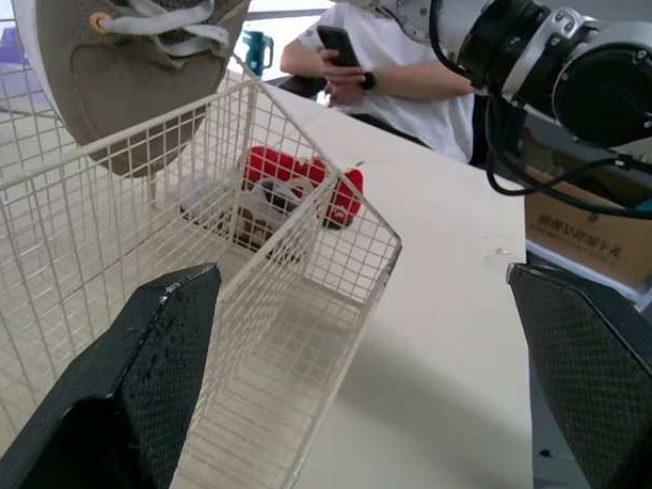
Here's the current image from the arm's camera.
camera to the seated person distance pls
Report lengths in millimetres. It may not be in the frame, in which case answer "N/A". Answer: 958 millimetres
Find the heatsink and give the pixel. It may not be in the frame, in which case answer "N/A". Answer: N/A
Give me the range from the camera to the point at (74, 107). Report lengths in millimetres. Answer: 235 millimetres
